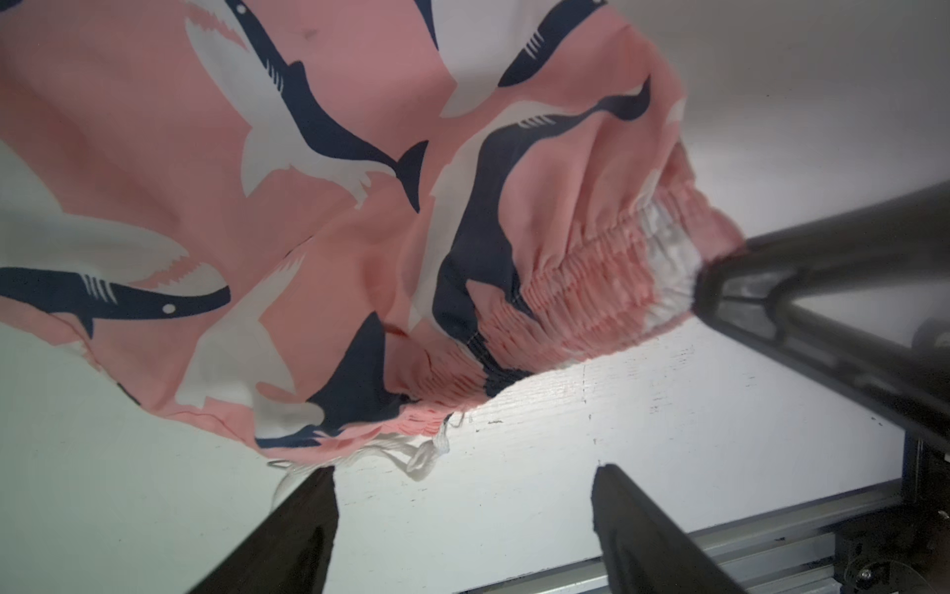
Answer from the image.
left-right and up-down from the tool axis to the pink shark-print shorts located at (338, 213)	Left 3.0 in, then up 1.5 in.
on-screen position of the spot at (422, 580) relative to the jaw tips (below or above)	Below.
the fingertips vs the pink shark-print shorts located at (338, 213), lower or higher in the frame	Lower.
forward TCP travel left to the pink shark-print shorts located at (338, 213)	5.1 in.
